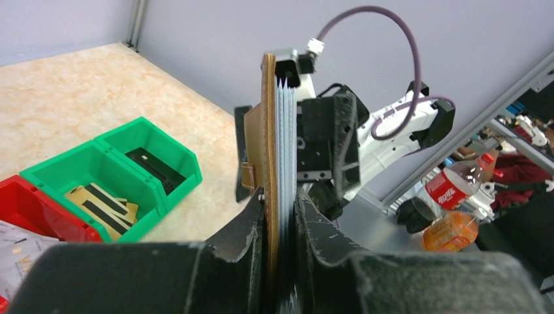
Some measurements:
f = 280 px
> Report the depth value at the spot at pixel (19, 168). Answer in meters.
0.474
> Kindly provide the distance between the spot at pixel (39, 21) and the spot at pixel (19, 168). Answer in meters.
0.383
> does the camera sit more than 2 meters from the spot at pixel (109, 49)
no
> From the camera's point of view, is the spot at pixel (375, 126) more than 0.63 meters away?
no
> Find the depth of the spot at pixel (413, 212). Answer in meters.
0.897
> Which is closest to the camera between the spot at pixel (481, 89) and the spot at pixel (511, 212)?
spot at pixel (481, 89)
> Depth of the spot at pixel (39, 21) from the viewer (meters)?
0.639
